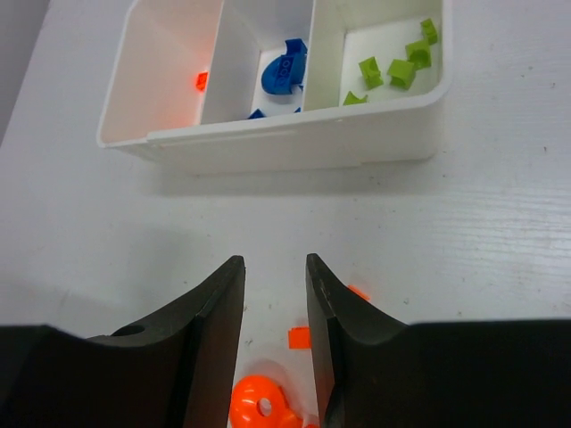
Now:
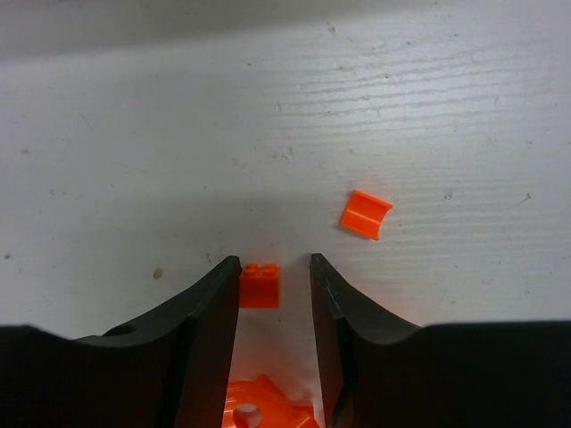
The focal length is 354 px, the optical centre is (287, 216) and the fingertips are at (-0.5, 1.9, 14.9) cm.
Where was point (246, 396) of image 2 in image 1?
[265, 391]
